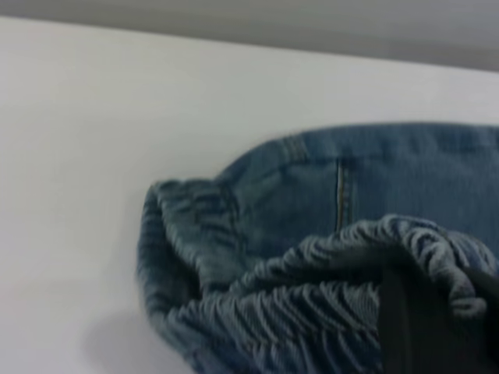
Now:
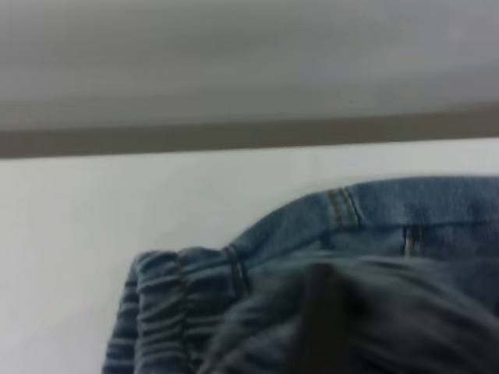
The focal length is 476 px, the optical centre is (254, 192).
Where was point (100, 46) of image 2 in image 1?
out of view
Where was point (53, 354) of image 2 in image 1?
[125, 156]
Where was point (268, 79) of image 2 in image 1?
[278, 18]
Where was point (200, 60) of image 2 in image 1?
out of view
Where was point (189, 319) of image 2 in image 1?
on the gripper
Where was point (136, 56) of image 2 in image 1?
out of view
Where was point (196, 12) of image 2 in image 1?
out of view
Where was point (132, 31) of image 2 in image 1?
out of view
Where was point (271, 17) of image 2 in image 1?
out of view
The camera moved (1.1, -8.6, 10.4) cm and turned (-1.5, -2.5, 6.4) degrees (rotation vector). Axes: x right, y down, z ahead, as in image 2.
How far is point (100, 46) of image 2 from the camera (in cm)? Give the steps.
Match in image 1: out of view, so can't triangulate
Depth: about 25.0 cm
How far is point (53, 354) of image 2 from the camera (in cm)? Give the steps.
Match in image 1: (125, 156)
Lens distortion: small
Corrected for the turn = (125, 156) rotated by (1.5, 2.5, -6.4) degrees = (143, 157)
Disparity in y = 157 - 354 = -197 px
Pixels from centre = 157 - 192 = -35 px
Depth = (focal length * move down - pixels from centre * move ahead) / disparity = (476 * (-8.6) - (-35) * 10.4) / (-197) = (-4093.6 - (-364)) / (-197) = -3729.6 / (-197) = 18.9 cm
